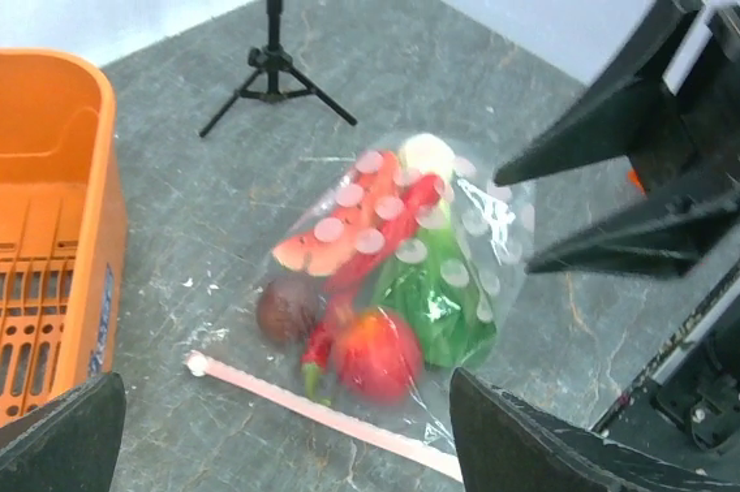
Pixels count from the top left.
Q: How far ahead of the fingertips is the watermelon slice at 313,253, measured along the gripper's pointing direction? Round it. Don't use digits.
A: Twenty-seven centimetres.
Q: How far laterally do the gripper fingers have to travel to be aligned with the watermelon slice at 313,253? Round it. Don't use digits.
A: Right two centimetres.
